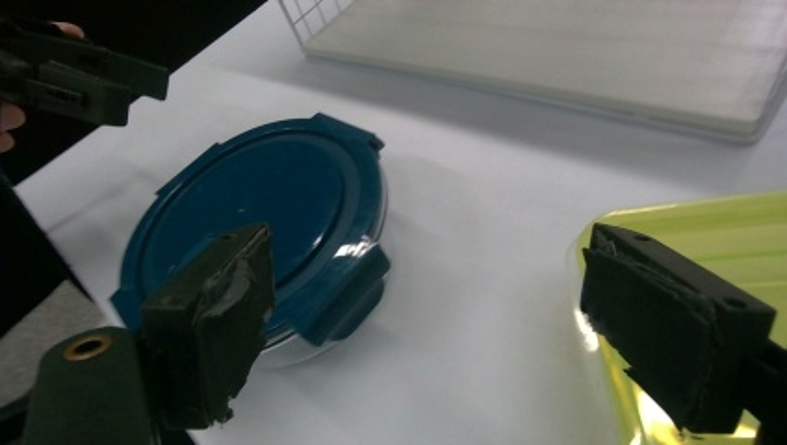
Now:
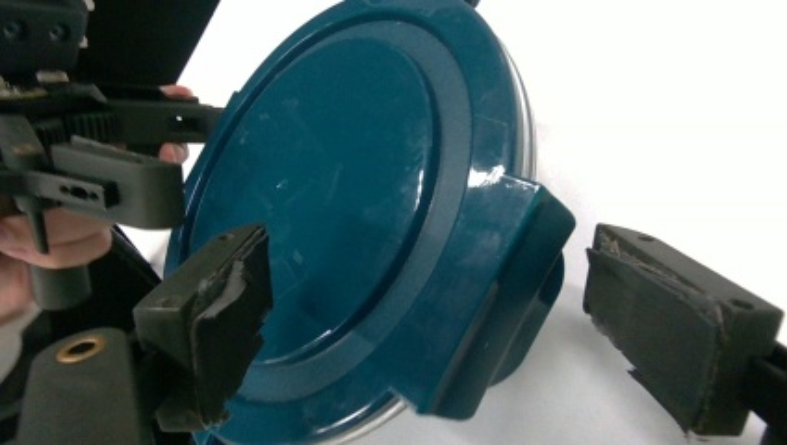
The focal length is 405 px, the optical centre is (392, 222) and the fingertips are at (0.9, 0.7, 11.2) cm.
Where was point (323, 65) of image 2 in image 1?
[280, 152]
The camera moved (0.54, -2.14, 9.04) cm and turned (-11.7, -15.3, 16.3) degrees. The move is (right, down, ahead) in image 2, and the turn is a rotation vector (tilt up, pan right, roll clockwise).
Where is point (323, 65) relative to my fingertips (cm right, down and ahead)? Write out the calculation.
In image 1: (280, 152)
Lens distortion: small
Without the rotation = (280, 152) rotated by (11.7, 15.3, -16.3) degrees = (360, 88)
Shift in x = 360 − 323 = 37 px
Pixels from centre = 360 − 392 = -32 px
Depth = (focal length × move right − pixels from centre × move ahead) ÷ shift = (405 × 0.54 − (-32) × 9.04) ÷ 37 = (218.7 − (-289.28)) ÷ 37 = 507.98 ÷ 37 = 13.7 cm
Right of the camera = (x − centre x) × depth ÷ focal length = (323 − 392) × 13.7 ÷ 405 = -2.3 cm
Down from the camera = (y − centre y) × depth ÷ focal length = (65 − 222) × 13.7 ÷ 405 = -5.3 cm
From the fingertips = (right, down, depth) − fingertips = (-2.3, -5.3, 13.7) − (0.9, 0.7, 11.2) = (-3.2, -6.0, 2.5) cm
Between the fingers? no
